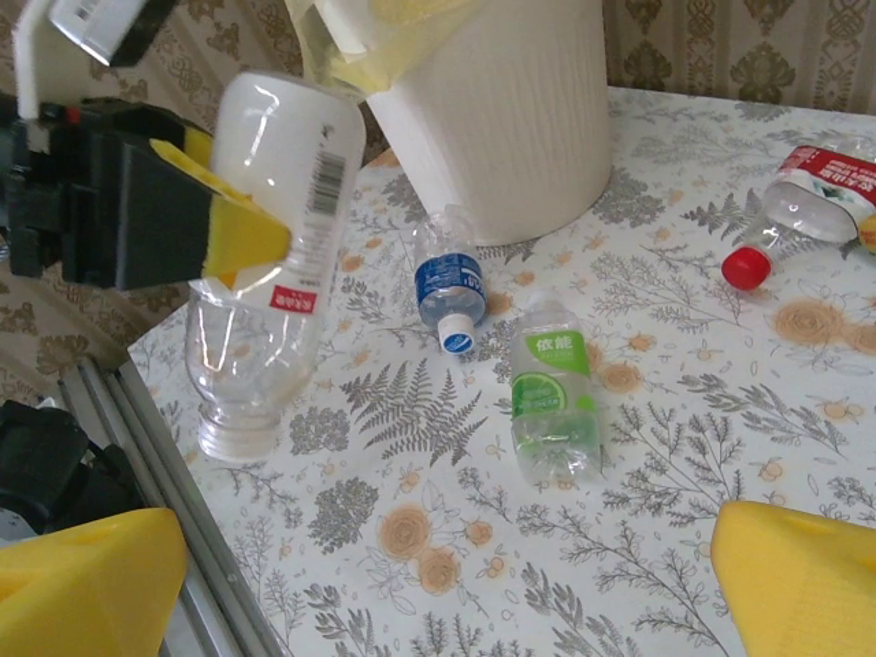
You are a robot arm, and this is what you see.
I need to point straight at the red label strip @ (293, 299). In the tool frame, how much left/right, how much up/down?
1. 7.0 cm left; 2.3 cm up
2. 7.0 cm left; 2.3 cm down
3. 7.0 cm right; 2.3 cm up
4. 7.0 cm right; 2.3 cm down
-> 2
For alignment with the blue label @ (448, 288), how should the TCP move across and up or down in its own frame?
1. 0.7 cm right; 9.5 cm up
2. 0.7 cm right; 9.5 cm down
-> 2
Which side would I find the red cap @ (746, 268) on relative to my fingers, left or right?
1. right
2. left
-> 1
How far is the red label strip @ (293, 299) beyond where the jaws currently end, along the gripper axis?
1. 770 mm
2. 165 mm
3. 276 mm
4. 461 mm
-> 2
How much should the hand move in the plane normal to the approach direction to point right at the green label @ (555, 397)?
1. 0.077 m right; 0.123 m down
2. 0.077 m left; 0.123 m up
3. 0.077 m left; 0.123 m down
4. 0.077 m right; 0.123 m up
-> 1
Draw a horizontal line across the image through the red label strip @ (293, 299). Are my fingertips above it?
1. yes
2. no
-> 2
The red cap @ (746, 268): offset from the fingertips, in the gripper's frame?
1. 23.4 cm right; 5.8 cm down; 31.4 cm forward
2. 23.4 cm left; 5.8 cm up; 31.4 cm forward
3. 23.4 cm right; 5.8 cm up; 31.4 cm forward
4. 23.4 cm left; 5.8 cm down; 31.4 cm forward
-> 1
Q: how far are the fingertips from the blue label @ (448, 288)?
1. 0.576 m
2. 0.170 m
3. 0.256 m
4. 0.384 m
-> 4
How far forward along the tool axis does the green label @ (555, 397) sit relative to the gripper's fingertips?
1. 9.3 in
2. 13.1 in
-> 1
